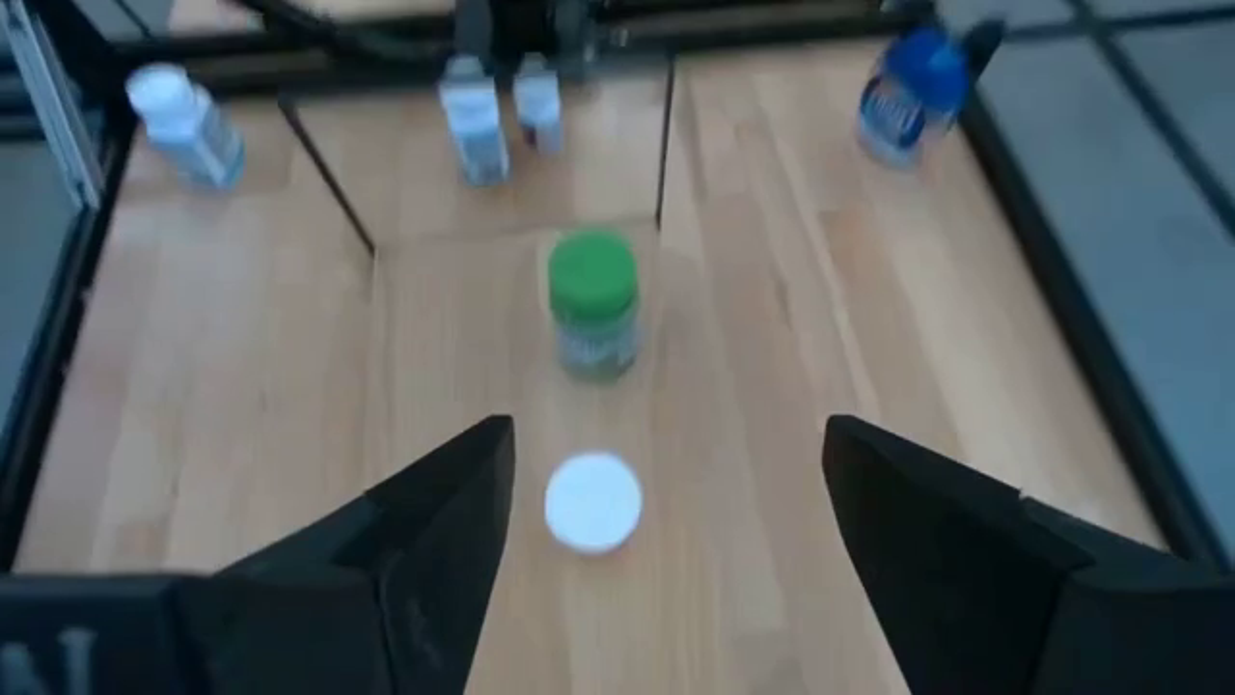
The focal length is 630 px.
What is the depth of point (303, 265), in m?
0.486
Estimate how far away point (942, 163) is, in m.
0.521
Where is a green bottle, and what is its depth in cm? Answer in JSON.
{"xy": [593, 300], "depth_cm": 31.0}
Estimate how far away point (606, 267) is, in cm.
31.7
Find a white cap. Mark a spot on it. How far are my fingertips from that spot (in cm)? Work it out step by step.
Where the fingertips would meet: pixel (679, 453), depth ≈ 10.9 cm
White cap: pixel (593, 504), depth ≈ 29.5 cm
Forward = object depth - fingertip depth = 29.5 - 10.9 = 18.6 cm
Right of the fingertips ≈ -2.2 cm
Down from the fingertips ≈ 5.6 cm
Total distance = √(forward² + right² + down²) = √(18.6² + (-2.2)² + 5.6²) = 19.5 cm
